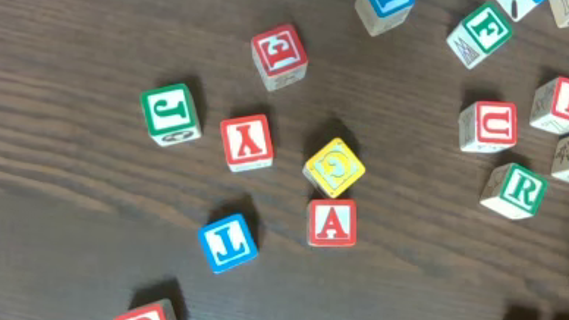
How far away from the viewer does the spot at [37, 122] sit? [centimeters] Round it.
34

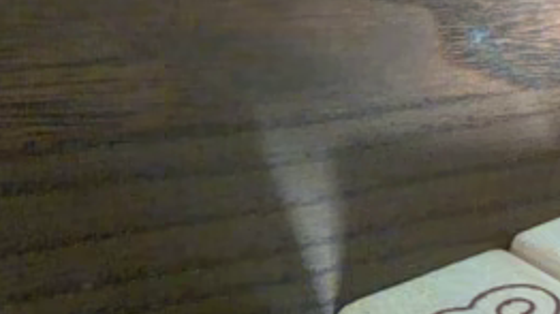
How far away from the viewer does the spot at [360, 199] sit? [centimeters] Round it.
9

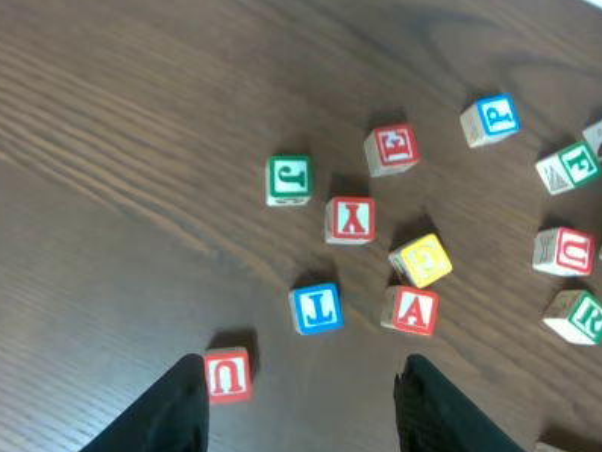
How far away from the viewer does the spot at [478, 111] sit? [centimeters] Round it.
38

